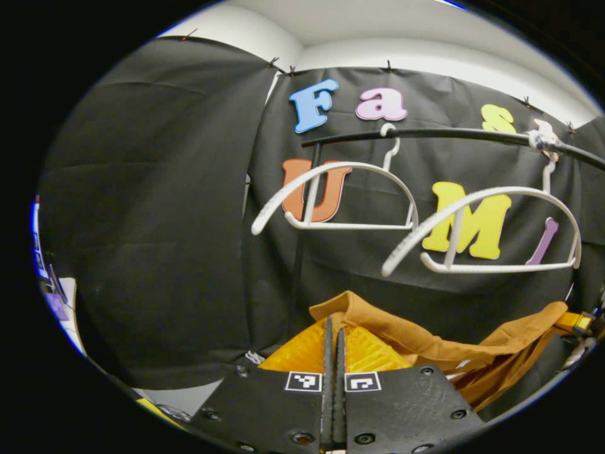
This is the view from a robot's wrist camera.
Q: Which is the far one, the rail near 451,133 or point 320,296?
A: Point 320,296.
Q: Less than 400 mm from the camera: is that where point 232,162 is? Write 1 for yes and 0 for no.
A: 0
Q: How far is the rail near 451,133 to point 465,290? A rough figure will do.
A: Roughly 680 mm.
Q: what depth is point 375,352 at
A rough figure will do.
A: Roughly 85 mm.
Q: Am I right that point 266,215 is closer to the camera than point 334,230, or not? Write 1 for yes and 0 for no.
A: 1
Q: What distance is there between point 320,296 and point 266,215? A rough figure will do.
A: Roughly 744 mm.
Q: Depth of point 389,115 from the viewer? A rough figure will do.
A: Roughly 623 mm.
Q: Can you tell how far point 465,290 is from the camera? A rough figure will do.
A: Roughly 529 mm.
